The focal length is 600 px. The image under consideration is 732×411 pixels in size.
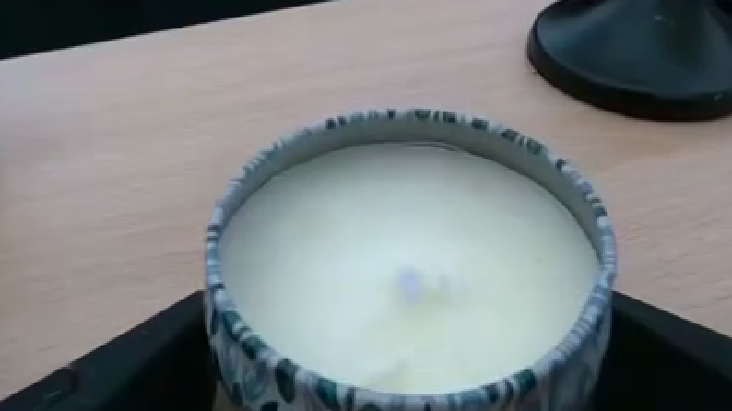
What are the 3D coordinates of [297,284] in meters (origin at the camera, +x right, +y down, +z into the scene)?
(-0.011, 0.012, 0.091)

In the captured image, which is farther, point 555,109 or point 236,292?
point 555,109

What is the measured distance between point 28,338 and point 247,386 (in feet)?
0.202

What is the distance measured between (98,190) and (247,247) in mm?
73

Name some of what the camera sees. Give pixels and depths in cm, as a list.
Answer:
- patterned candle tin [408,299]: 9.0 cm

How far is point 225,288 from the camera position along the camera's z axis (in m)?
0.086

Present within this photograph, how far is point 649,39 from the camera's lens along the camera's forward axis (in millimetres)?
176

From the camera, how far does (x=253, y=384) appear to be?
7.8cm

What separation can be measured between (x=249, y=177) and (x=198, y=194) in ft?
0.168

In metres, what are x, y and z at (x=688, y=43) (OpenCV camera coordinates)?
(0.092, -0.047, 0.175)

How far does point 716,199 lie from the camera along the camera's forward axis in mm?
145

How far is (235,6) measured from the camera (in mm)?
2142

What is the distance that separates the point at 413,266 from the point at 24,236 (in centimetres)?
9.6

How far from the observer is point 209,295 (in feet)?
0.269

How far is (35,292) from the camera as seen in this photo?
12.2 cm

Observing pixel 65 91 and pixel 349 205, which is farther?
pixel 65 91

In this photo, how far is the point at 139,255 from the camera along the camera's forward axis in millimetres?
130
